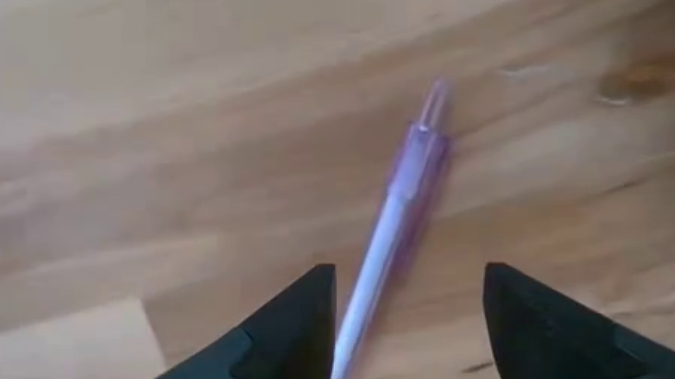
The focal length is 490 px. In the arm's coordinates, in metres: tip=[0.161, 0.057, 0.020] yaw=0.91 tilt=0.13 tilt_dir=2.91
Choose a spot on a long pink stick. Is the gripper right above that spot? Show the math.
Long pink stick: pixel (391, 231)
Where the gripper would land: (413, 233)
Offset right in the picture ≈ -0.006 m
Offset up in the picture ≈ 0.000 m
Picture right, in the arm's axes = (cos(yaw), sin(yaw)) = (cos(0.91), sin(0.91)) = (0.614, 0.790)
Picture up, in the arm's axes = (-sin(yaw), cos(yaw)) = (-0.790, 0.614)
Move = offset right · picture right + offset up · picture up = -0.006 · (0.614, 0.790) + 0.000 · (-0.790, 0.614) = (-0.004, -0.005) m
Goal = tip + move = (0.161, 0.057) + (-0.004, -0.005) = (0.157, 0.052) m
Length of the move = √((-0.004)² + (-0.005)²) = 0.006 m
Lined up (within 0.02 m)? 0.006 < 0.02, so yes
